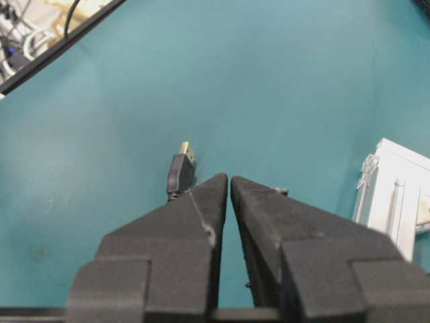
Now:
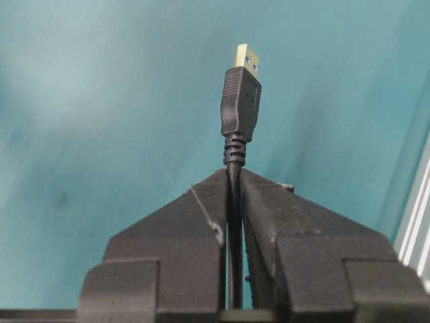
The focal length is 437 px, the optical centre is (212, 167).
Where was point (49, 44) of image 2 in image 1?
[50, 134]
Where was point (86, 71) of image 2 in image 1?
[77, 155]
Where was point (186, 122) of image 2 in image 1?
[157, 197]
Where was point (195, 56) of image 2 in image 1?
[166, 151]
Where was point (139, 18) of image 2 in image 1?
[124, 122]
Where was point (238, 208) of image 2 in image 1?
moved
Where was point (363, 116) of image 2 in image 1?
hidden
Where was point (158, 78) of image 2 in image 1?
[136, 164]
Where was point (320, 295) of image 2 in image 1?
on the gripper
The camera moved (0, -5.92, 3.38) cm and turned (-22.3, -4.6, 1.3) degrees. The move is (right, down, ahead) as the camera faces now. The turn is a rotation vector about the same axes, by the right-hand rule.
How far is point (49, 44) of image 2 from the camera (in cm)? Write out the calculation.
In image 1: (50, 134)
Lens distortion: small
Corrected for the turn = (50, 134) rotated by (22.3, 4.6, -1.3) degrees = (71, -45)
Parallax in y = -45 - 44 = -89 px
Pixels from centre = -45 - 167 = -212 px
Depth = (focal length * move down - pixels from centre * move ahead) / parallax = (437 * (-5.92) - (-212) * 3.38) / (-89) = (-2587.04 - (-716.56)) / (-89) = -1870.48 / (-89) = 21.0 cm
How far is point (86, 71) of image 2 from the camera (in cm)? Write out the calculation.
In image 1: (77, 155)
Lens distortion: small
Corrected for the turn = (77, 155) rotated by (22.3, 4.6, -1.3) degrees = (102, -21)
Parallax in y = -21 - 71 = -92 px
Pixels from centre = -21 - 167 = -188 px
Depth = (focal length * move down - pixels from centre * move ahead) / parallax = (437 * (-5.92) - (-188) * 3.38) / (-92) = (-2587.04 - (-635.44)) / (-92) = -1951.6 / (-92) = 21.2 cm
